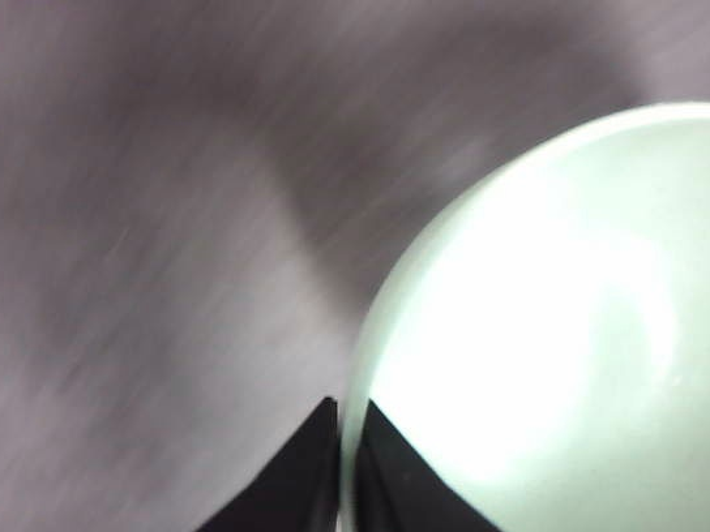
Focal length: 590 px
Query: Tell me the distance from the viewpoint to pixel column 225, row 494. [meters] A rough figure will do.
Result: 0.21
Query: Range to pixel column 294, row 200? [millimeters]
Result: 208
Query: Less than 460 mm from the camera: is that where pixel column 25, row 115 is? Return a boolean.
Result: True
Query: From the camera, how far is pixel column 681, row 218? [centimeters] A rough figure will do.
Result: 14
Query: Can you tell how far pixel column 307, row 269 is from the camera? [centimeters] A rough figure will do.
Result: 21
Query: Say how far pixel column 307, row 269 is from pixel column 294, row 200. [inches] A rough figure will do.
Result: 1
